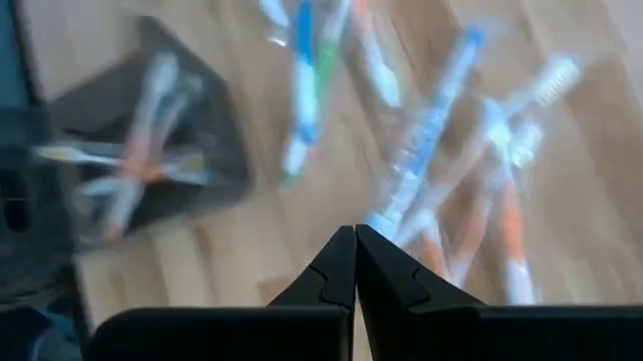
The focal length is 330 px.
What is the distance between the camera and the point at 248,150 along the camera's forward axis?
0.282m

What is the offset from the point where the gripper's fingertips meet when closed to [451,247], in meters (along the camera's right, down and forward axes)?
(0.077, 0.029, 0.120)

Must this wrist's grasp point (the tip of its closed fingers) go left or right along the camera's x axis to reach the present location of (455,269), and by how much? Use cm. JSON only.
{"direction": "right", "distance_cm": 8.0}

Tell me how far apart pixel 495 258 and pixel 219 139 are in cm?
22.9

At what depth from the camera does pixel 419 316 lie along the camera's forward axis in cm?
5.2

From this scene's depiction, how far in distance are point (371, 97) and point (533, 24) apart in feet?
0.418

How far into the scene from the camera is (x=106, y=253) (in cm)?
31.1

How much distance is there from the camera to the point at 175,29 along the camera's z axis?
30.7 centimetres

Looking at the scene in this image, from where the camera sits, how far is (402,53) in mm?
255

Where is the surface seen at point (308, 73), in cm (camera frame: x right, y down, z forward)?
(-1.5, -8.3, 25.4)

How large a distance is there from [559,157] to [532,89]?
0.052 m

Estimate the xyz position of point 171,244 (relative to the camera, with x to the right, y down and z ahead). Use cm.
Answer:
(-14.3, 5.9, 29.4)

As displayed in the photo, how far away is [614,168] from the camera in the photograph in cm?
21.7

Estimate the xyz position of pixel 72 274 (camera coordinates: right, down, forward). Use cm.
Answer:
(-25.4, 9.4, 31.9)

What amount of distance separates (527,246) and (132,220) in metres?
0.325

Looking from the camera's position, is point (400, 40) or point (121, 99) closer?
point (400, 40)

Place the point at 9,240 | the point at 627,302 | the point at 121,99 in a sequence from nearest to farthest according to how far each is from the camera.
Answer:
the point at 627,302, the point at 9,240, the point at 121,99

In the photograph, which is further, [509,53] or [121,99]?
[121,99]

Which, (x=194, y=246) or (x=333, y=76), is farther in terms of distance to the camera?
(x=194, y=246)

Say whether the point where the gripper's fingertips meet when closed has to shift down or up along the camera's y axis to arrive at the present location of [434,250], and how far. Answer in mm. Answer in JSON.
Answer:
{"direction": "down", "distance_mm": 32}

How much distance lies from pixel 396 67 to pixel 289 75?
8.9 centimetres

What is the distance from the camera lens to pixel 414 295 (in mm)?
60

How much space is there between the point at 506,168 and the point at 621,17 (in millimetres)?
129

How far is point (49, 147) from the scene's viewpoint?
0.287m

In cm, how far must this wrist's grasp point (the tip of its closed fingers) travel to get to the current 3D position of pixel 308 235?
15.9

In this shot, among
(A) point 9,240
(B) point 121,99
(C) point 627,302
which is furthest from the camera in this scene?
(B) point 121,99

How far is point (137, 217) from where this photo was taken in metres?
0.293
